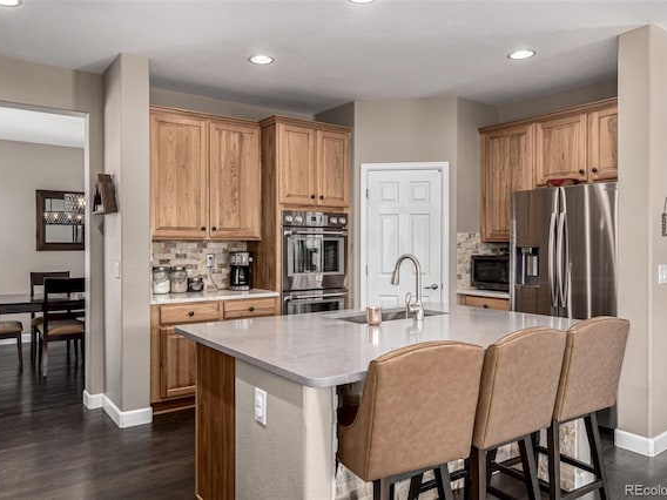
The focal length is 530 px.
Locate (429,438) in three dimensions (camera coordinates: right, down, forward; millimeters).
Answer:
(324, 639, 1792)

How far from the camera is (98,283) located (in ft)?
13.7

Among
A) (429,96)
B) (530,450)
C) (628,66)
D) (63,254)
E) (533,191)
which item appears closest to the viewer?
(530,450)

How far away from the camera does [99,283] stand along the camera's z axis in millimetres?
4178

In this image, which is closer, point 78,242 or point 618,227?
point 618,227

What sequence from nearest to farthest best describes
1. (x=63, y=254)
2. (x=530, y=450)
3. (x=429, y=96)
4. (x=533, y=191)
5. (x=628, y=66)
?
(x=530, y=450)
(x=628, y=66)
(x=533, y=191)
(x=429, y=96)
(x=63, y=254)

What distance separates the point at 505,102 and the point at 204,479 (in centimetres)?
432

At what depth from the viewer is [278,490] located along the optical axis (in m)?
1.92

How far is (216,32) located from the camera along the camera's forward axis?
11.0ft

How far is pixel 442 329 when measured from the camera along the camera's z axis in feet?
8.62

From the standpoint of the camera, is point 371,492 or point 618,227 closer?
point 371,492

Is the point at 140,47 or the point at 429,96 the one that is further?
the point at 429,96

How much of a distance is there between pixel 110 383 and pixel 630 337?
12.0 feet

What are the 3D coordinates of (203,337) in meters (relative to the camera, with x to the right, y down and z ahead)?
(-0.58, 0.39, 2.35)

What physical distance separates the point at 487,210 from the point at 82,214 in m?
5.46

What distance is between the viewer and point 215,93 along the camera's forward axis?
4742 millimetres

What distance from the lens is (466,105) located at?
16.4 ft

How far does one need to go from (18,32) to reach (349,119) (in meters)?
2.82

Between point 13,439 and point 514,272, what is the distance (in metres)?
3.79

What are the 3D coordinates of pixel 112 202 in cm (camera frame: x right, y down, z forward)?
(-159, -34, 377)

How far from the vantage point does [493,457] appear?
2.52 m

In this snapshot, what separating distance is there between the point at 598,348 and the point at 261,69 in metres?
3.09

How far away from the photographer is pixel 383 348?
2170 mm
